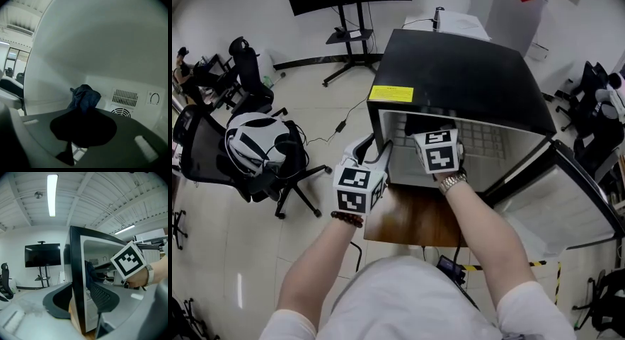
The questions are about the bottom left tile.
### How far do you reckon the cloth at 89,271 is from the spot at pixel 36,248, in metres?
1.84

### how far is the spot at pixel 89,215 from the spot at pixel 119,226 in real life
I need it in metres.
2.01

### What distance is the spot at pixel 36,248 from the camera at, in metres?
1.19

### camera to the cloth at 89,271 distance pls
I need it in metres.
0.21

### How far away does the spot at pixel 55,280 sit from the point where this was shot, in metres?
1.61

### Please report the distance between the lens and the spot at pixel 47,217. I need it in metres.
1.45

